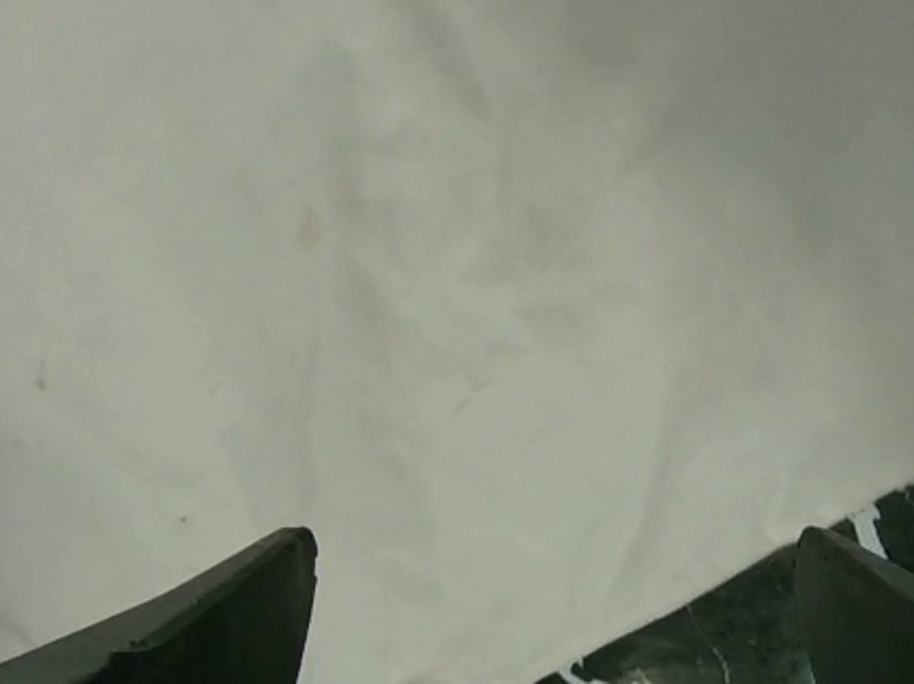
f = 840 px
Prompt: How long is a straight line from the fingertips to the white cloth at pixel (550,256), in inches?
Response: 4.1

